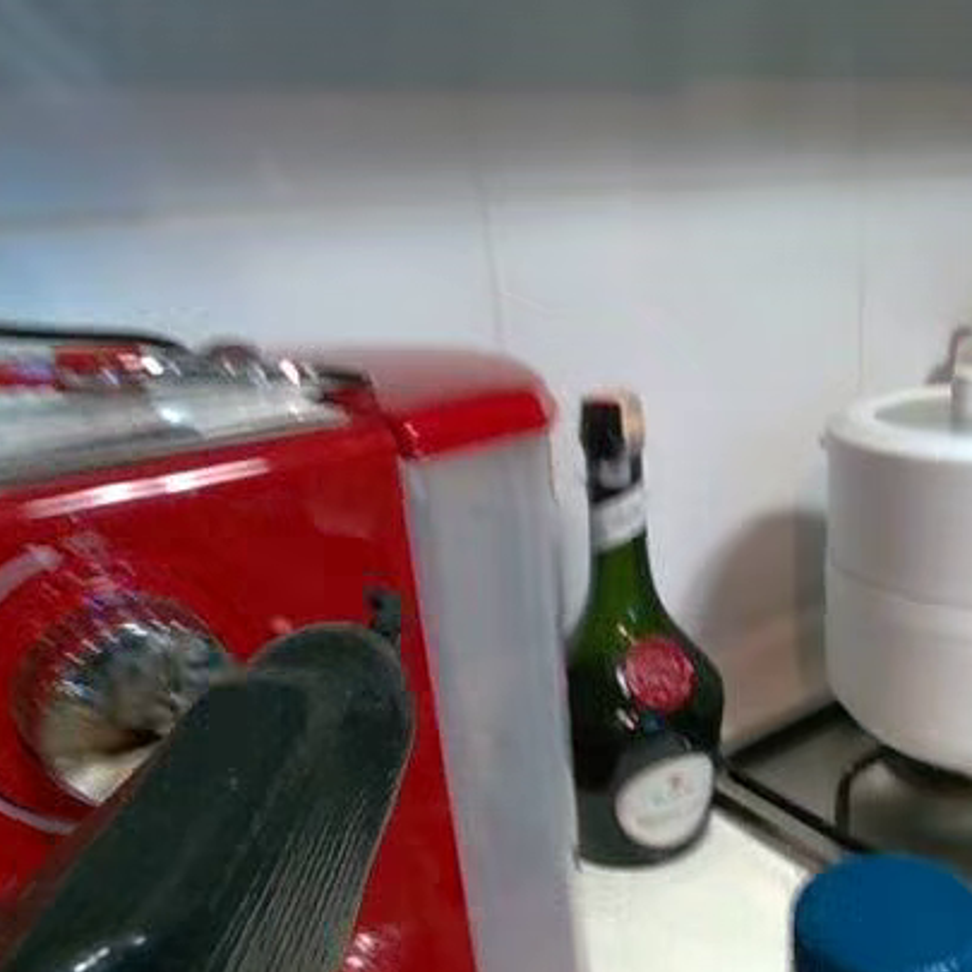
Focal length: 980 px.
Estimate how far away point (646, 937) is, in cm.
48.7
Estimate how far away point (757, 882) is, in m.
0.520
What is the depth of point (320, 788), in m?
0.073
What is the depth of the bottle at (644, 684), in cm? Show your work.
Actual span ≈ 24.0 cm
Edges: (626, 395), (655, 860)
Apparent span = √((655 - 626)² + (860 - 395)²) = 466 px
Depth = focal length · actual span / apparent span = 980 · 24.0 / 466 = 50.5 cm
